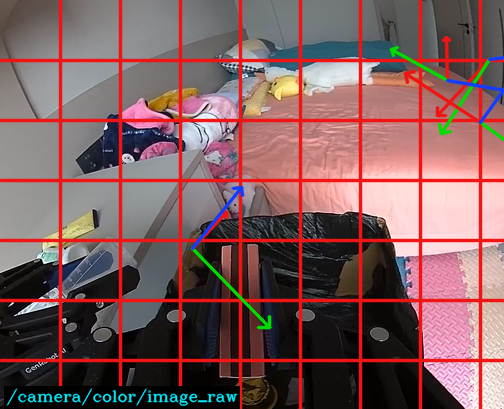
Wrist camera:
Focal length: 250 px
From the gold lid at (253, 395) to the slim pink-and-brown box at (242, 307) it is 346 millimetres.
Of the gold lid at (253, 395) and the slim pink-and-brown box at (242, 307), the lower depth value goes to the slim pink-and-brown box.
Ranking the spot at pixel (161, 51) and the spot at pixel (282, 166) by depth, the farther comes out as the spot at pixel (161, 51).
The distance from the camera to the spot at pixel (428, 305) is 724 millimetres.
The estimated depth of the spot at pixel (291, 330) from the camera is 72 millimetres.
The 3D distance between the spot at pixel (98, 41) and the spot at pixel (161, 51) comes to 421 millimetres.
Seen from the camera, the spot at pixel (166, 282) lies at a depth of 342 millimetres.
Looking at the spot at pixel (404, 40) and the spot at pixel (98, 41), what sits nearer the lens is the spot at pixel (98, 41).
